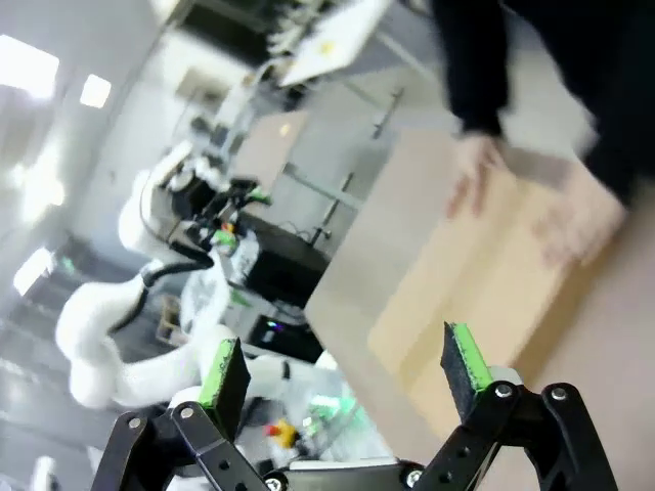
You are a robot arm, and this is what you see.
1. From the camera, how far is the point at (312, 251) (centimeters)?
about 237.1 cm
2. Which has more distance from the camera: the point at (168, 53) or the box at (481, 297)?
the point at (168, 53)
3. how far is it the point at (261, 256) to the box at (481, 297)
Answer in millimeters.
about 1461 mm
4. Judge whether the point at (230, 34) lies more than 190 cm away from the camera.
yes
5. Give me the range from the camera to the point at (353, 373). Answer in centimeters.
about 76.7 cm
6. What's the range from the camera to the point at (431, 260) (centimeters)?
about 57.6 cm
